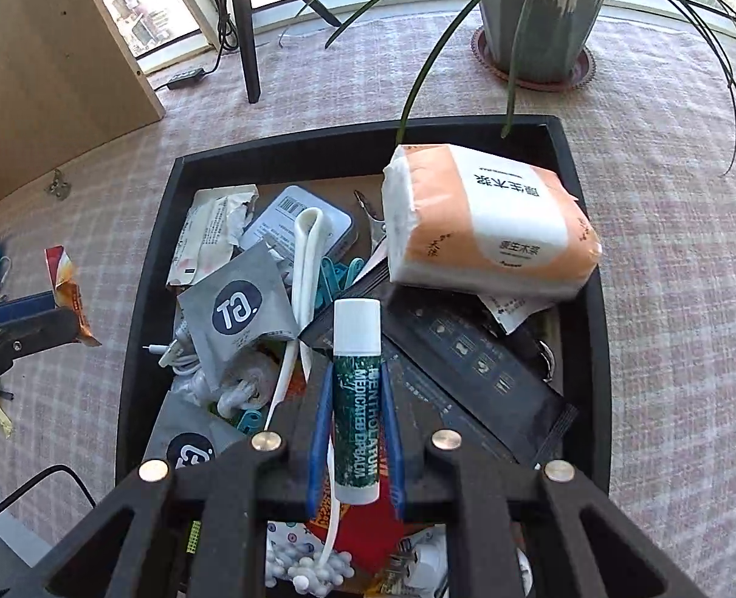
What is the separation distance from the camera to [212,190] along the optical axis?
285 mm

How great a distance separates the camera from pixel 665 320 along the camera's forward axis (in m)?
0.21

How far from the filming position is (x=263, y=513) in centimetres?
6.4

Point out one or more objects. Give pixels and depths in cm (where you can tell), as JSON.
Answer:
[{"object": "potted plant", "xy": [538, 1], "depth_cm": 19.4}, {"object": "black tray", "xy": [155, 244], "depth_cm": 26.1}, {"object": "white cable", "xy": [308, 256]}, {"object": "snack wrapper", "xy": [67, 287], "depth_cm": 14.0}]

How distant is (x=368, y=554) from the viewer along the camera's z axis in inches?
7.02

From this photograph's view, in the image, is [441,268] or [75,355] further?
[75,355]

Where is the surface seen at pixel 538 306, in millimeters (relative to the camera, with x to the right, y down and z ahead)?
(101, 6, 205)

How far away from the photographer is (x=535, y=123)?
22.6cm

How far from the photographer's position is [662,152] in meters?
0.24

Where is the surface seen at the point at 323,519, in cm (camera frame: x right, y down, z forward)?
(-2.2, 11.7, 17.3)

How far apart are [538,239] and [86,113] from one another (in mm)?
550

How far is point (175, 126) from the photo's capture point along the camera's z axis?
0.37 meters

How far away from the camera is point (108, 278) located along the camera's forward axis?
1.065 feet

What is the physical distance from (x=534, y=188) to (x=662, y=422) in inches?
7.40

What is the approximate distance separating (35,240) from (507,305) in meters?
0.61

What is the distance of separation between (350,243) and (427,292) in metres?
0.08

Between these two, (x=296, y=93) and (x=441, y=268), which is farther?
(x=296, y=93)

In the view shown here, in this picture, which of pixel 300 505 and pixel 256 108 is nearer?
pixel 300 505
